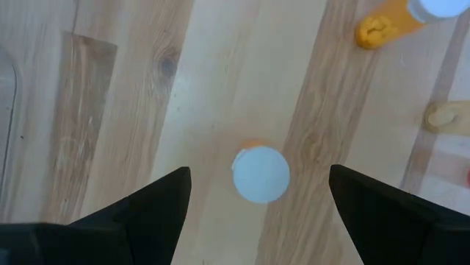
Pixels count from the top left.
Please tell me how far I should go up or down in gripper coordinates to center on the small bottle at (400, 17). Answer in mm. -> up: 71 mm
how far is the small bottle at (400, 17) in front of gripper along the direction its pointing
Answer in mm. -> 38 mm
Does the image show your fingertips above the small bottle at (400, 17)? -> no
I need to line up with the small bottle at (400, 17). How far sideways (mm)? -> right: 74 mm
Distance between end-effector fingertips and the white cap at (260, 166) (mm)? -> 4 mm
